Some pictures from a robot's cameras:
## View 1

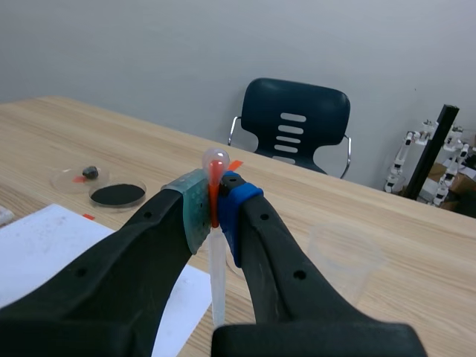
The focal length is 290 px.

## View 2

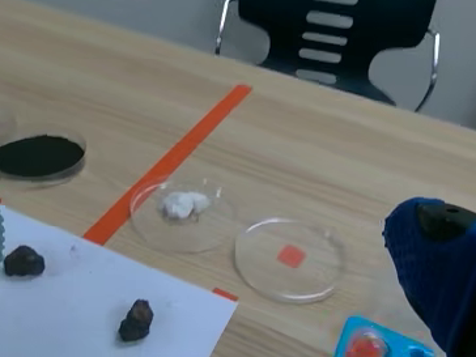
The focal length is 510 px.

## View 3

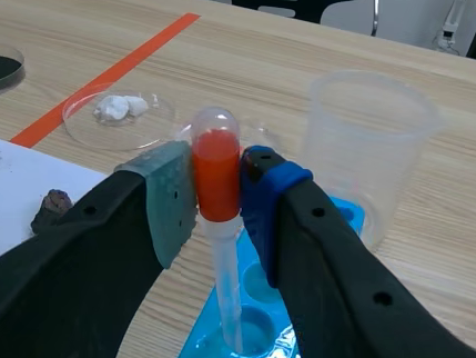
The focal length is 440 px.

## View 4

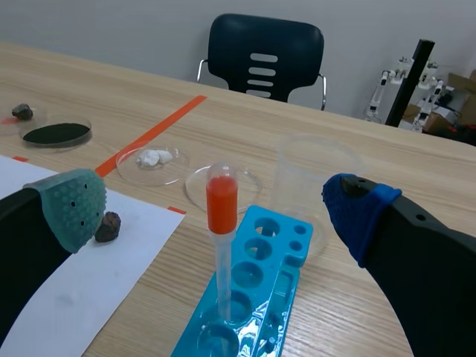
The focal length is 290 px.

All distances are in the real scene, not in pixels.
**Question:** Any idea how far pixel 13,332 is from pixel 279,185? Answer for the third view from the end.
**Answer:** 0.27 m

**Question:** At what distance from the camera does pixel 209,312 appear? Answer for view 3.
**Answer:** 0.16 m

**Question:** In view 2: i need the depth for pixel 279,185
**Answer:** 0.50 m

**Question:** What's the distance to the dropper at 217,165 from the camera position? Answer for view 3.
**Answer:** 0.11 m

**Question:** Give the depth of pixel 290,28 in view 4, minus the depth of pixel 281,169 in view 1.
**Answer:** 0.45 m

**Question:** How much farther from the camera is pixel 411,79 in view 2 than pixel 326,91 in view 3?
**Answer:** 1.13 m

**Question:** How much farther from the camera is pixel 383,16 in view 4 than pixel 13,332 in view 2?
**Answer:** 1.13 m

